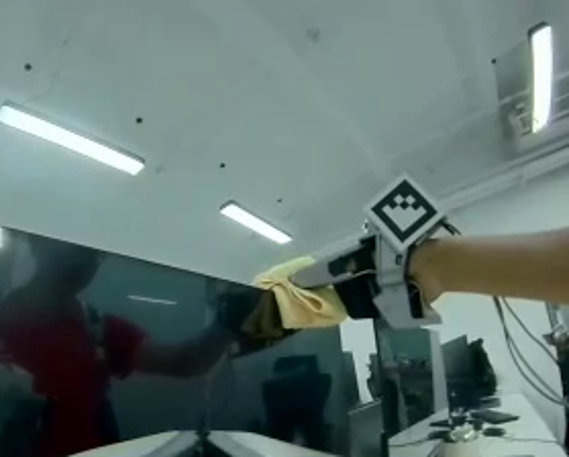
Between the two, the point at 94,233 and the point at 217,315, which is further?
the point at 94,233

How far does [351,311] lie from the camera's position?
0.404 m

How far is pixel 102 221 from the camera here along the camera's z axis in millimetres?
3401

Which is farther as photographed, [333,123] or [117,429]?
[333,123]

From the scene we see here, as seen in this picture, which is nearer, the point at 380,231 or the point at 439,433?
the point at 380,231

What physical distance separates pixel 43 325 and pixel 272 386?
0.856 feet

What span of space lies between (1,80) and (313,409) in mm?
3130

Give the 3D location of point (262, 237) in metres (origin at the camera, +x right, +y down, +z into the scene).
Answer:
(-0.341, 0.138, 4.833)

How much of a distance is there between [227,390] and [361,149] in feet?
12.041

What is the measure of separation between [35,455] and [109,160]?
2.499 metres

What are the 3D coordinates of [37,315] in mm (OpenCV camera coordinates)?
(-178, 61, 171)

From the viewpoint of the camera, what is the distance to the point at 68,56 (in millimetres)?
1924

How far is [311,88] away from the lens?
283.3cm

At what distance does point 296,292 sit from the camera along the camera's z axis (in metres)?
0.381

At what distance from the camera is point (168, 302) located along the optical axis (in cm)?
26.7

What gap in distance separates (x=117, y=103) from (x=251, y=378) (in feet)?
9.386

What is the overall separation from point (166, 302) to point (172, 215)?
3.840 m

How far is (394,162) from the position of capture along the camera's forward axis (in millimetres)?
3927

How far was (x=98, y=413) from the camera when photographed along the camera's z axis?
0.593 feet

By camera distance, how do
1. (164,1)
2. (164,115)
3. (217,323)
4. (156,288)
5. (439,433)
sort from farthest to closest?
(164,115) > (164,1) > (439,433) > (217,323) > (156,288)

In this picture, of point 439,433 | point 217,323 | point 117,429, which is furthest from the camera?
point 439,433

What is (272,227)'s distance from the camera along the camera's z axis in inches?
142.62

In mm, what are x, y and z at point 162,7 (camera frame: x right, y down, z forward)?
(-774, -1647, 1913)
